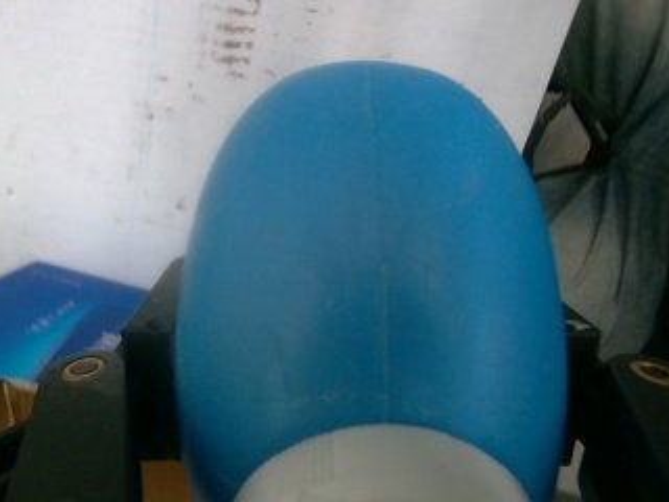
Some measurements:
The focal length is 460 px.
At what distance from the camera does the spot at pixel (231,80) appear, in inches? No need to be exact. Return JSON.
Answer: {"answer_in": 14}
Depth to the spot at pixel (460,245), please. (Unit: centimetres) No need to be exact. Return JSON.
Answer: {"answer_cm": 7}
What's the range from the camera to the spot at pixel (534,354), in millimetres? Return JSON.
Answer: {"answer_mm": 70}
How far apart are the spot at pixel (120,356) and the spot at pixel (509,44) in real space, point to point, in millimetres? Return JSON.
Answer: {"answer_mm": 360}
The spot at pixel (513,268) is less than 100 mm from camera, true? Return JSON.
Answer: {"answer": true}
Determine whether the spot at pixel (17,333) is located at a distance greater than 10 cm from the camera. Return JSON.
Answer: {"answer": true}
